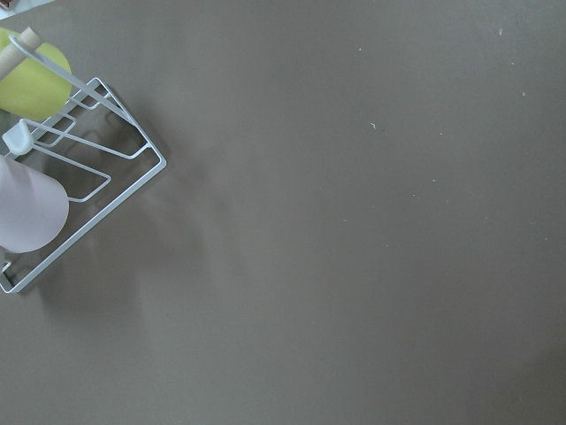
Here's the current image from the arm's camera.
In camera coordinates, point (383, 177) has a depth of 16.9 inches.
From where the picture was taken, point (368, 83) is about 17.5 inches away.
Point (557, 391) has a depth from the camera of 15.2 inches.
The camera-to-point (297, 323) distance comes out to 16.6 inches.
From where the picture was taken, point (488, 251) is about 16.1 inches away.
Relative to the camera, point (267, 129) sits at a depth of 17.7 inches.
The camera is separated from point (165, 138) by 18.2 inches.
